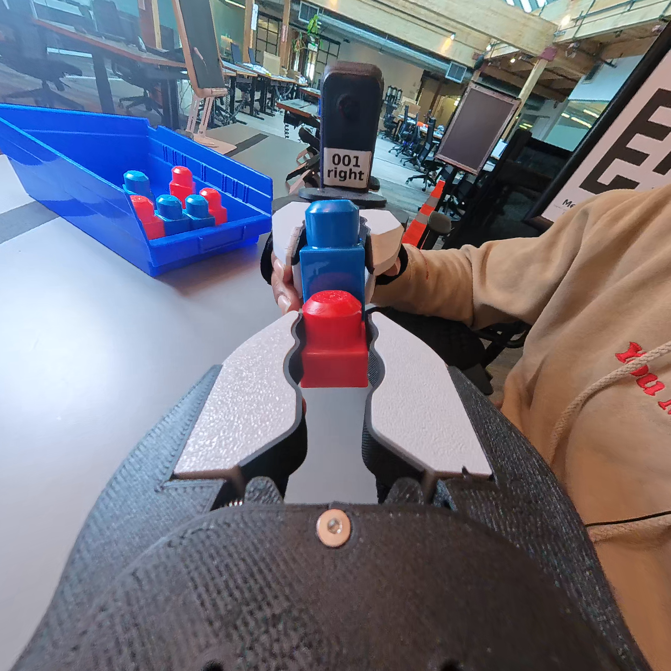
**Question:** i need the depth for the spot at pixel (73, 59)
[metres] Reply in plain English.
**Answer:** Roughly 3.14 m.

**Question:** i need the depth for the spot at pixel (102, 415)
[metres] Reply in plain English.
**Answer:** Roughly 0.21 m.

**Question:** i need the depth for the spot at pixel (106, 84)
[metres] Reply in plain English.
**Answer:** Roughly 2.34 m.

